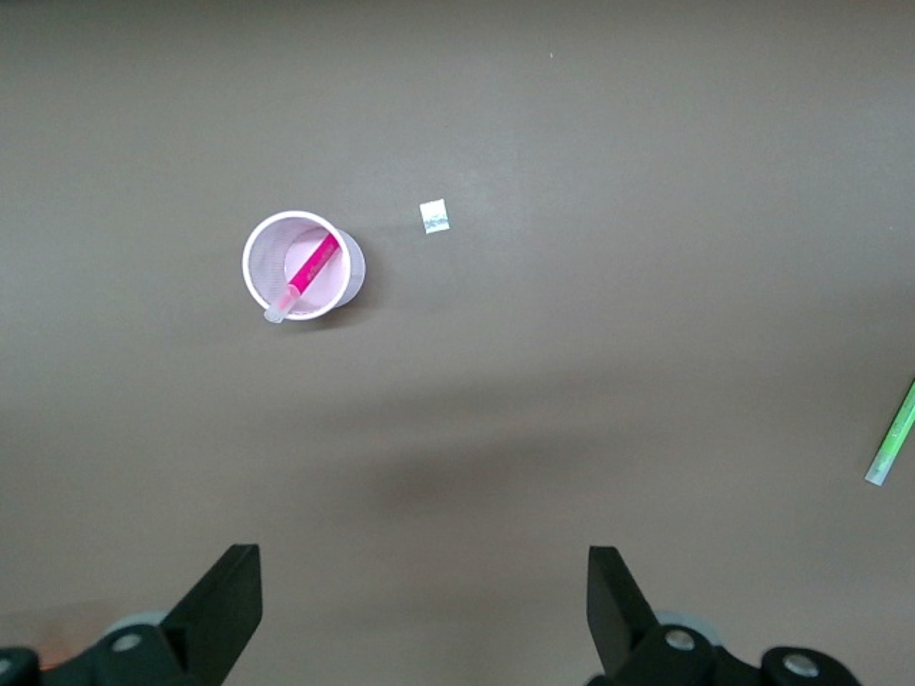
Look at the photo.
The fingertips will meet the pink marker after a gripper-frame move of 126 mm to the left, 92 mm up and 311 mm forward.
